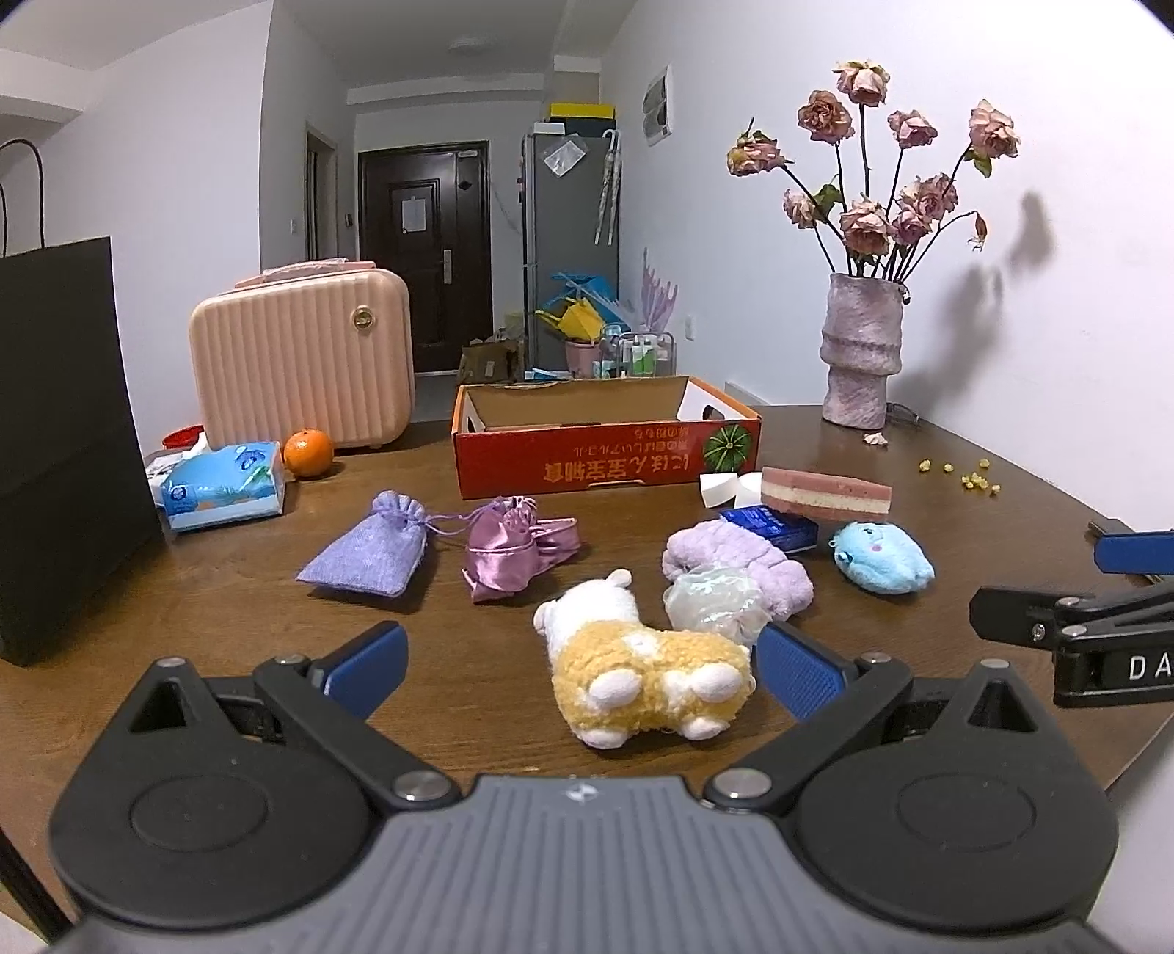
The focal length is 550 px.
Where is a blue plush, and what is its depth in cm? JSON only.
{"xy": [878, 558], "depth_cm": 38.0}
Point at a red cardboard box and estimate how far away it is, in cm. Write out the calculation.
Position in the image: (560, 435)
Edges: (453, 443), (760, 428)
Apparent size = √((760 - 453)² + (443 - 428)²) = 307 px
Physical size ≈ 32.9 cm
Distance from the camera = focal length × physical size / apparent size = 550 × 32.9 / 307 = 58.9 cm
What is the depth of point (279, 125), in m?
2.264
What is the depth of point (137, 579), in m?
0.395
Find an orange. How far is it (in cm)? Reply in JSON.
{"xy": [307, 452], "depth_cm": 60.3}
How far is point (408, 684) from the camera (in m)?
0.314
